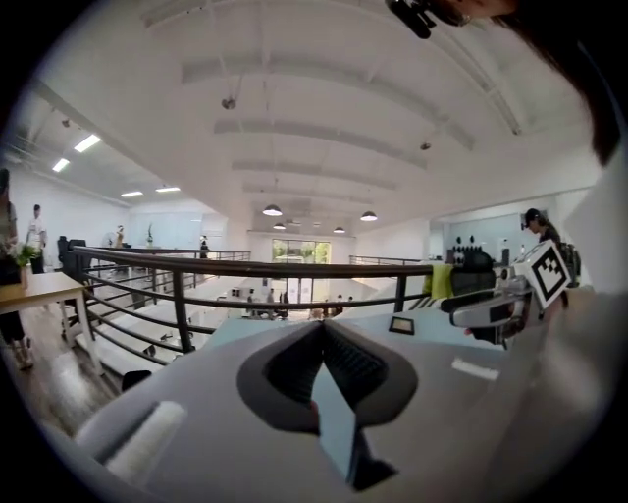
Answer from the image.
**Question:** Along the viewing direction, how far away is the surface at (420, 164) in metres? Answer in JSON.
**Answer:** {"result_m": 3.03}

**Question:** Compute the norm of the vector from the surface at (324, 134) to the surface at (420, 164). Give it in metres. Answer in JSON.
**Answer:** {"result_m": 2.56}

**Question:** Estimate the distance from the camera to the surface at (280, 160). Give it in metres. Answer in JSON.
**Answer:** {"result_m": 3.56}

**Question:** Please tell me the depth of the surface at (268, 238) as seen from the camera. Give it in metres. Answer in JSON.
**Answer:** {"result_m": 6.11}

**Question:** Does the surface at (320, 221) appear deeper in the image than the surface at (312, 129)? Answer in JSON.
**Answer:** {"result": true}

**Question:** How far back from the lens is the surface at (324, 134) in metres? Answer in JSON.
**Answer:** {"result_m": 2.67}

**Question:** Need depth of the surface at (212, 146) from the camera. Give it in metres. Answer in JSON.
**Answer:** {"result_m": 2.49}

